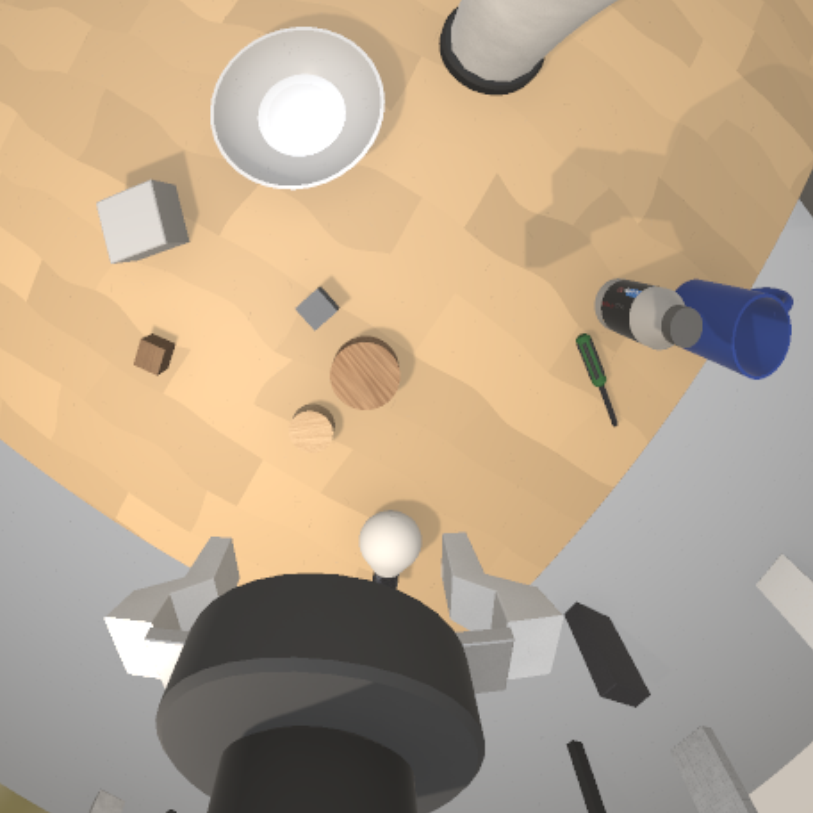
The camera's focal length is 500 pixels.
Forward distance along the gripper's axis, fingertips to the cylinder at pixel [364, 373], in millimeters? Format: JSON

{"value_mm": 247}

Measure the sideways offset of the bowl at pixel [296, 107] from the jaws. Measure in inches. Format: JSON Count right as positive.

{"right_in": -1.9}

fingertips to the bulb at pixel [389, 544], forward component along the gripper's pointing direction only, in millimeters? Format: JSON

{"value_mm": 222}

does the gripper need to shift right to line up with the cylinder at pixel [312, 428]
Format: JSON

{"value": false}

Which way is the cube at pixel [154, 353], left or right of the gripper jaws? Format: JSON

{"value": "left"}

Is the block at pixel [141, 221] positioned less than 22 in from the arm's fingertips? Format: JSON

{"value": true}

